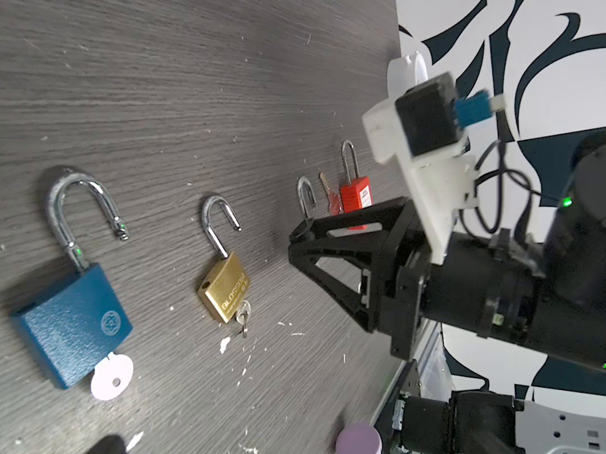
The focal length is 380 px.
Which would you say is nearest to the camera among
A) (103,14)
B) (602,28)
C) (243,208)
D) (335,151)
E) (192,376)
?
(103,14)

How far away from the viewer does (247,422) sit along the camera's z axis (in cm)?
25.7

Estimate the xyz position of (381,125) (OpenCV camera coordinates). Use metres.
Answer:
(0.042, -0.051, 0.210)

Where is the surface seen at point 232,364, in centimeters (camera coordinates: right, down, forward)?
(-4.7, 8.6, 24.7)

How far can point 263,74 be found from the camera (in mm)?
299

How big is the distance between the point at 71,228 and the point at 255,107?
0.162m

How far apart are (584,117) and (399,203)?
1.665 ft

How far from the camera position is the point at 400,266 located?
229 millimetres

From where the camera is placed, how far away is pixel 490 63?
2.104ft

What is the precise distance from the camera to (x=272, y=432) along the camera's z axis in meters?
0.279

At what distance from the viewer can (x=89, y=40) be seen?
178 millimetres

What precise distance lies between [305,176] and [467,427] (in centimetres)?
33.2

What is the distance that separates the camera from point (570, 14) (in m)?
0.581

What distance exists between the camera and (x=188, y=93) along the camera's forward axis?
230 millimetres

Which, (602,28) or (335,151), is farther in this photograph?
(602,28)

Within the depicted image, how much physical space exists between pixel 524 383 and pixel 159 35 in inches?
31.65

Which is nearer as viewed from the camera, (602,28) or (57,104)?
(57,104)

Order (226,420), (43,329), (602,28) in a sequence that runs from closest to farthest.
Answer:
(43,329) → (226,420) → (602,28)

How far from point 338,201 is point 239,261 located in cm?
17.9

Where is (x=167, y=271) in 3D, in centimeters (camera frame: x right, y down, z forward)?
(-7.5, 2.3, 20.7)

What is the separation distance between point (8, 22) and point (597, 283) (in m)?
0.264

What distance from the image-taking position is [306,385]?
0.324m

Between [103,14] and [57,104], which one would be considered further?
[103,14]
